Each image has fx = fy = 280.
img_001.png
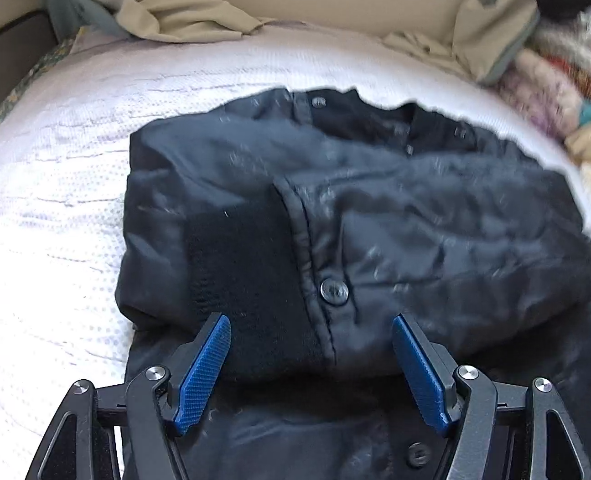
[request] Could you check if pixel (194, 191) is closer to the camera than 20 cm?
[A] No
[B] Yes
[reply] [B]
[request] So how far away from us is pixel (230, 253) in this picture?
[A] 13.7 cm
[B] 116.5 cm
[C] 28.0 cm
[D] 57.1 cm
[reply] [A]
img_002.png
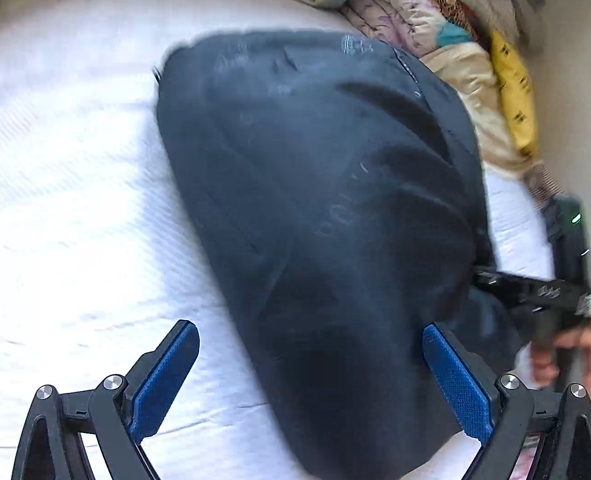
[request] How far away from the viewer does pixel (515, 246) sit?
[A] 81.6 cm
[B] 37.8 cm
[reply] [B]
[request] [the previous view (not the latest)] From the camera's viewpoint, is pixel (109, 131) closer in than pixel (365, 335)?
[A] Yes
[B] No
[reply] [B]
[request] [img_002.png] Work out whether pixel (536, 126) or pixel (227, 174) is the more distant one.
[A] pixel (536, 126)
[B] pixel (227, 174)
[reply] [A]
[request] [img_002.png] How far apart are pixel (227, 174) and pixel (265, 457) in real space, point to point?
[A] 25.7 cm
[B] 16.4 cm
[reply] [B]
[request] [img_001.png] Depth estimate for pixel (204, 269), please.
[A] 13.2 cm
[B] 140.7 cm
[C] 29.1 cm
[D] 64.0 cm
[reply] [A]
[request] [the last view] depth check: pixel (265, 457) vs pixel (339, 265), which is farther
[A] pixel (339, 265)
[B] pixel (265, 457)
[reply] [B]
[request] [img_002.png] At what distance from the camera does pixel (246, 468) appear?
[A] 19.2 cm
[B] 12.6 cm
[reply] [B]
